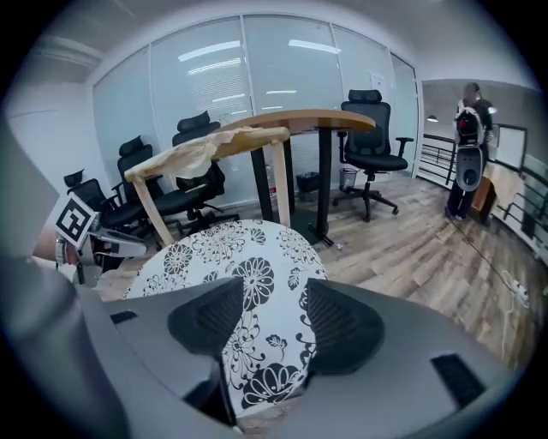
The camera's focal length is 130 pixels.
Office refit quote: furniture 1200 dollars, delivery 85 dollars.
**What distance separates point [320, 156] from the camera?**
The camera is 69.6 centimeters from point [320, 156].

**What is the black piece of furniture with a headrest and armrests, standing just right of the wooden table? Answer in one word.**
Chair

**Compare the depth of point [253, 274] and the spot near [231, 249]. Which is farther?**
It would be the spot near [231, 249].

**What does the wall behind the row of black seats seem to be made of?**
It seems to be made of glass panels.

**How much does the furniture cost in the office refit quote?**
The furniture costs 1200 dollars.

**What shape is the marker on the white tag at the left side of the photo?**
The marker is square.

**Work out how far point [244, 146] is from the camera's viewpoint.**
Maybe 25.8 centimeters.

